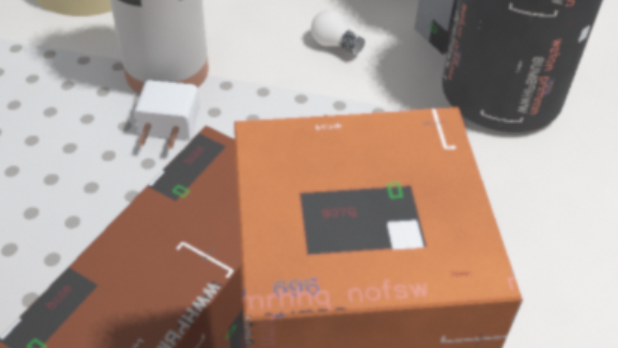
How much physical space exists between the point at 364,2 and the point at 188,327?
369 millimetres

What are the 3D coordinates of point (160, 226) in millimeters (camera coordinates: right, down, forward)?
(-69, 24, 353)

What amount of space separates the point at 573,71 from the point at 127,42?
0.29 meters

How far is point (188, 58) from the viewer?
0.52 metres

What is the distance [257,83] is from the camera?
0.55m

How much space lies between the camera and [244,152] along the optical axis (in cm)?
23.8

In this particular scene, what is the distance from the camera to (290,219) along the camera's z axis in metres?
0.22

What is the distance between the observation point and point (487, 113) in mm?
511

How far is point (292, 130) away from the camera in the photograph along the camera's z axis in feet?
0.80

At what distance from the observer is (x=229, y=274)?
0.34m

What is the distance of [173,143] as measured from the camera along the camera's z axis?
493mm

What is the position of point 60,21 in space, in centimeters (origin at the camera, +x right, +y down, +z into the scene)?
(-19.6, -11.9, 59.1)

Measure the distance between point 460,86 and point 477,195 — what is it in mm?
296
